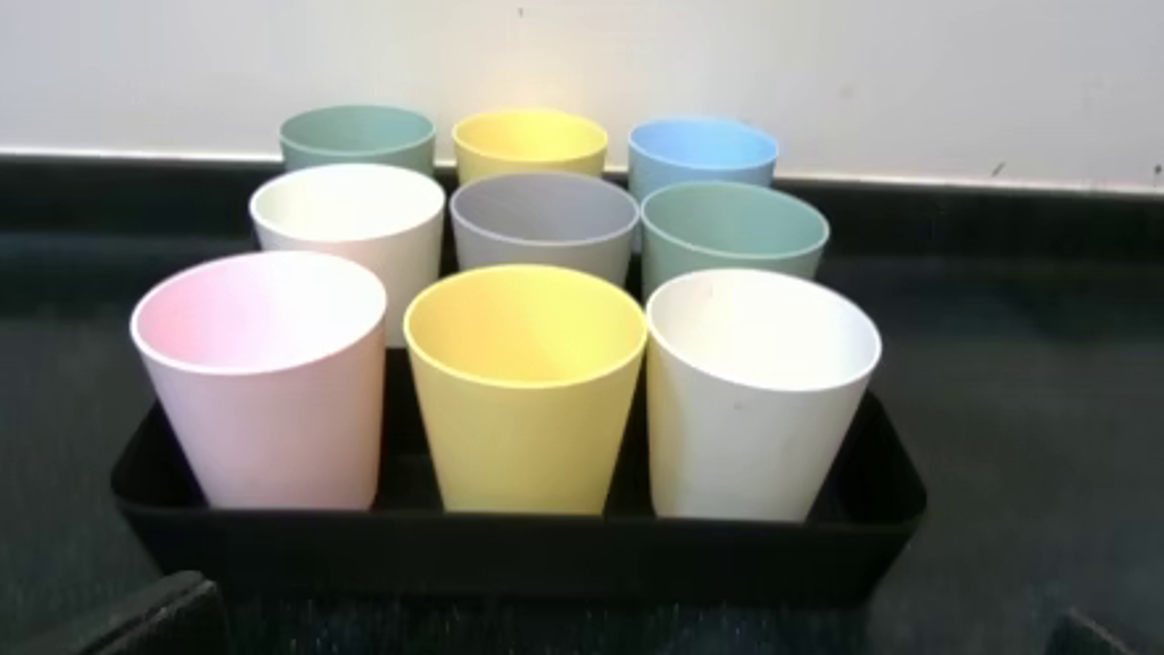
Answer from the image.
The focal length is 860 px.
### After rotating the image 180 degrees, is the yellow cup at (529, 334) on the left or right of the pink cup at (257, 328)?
Left

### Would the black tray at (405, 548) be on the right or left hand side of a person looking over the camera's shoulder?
Left

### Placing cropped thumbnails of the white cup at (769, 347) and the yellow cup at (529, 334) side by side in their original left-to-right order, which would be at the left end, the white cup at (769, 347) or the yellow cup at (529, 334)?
The yellow cup

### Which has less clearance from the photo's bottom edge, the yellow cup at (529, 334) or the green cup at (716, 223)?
The yellow cup

